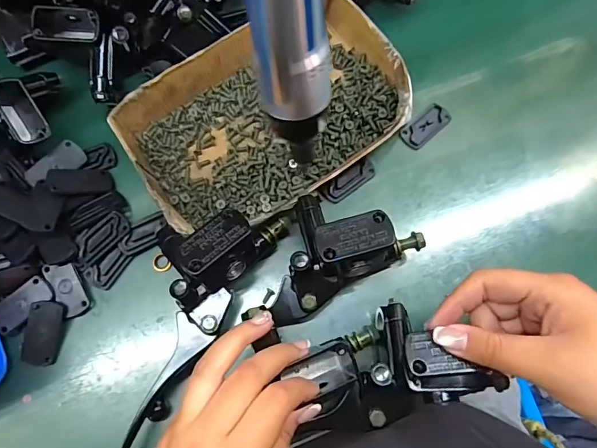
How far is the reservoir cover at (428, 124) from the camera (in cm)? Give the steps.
Opposite edges: (405, 144), (445, 109)
Real size ~ 4.7 cm
Size in pixels = sqrt((445 - 405)**2 + (144 - 109)**2) = 53 px
Focal length ~ 440 px
Distance = focal length * real size / size in pixels = 440 * 4.7 / 53 = 39.0 cm
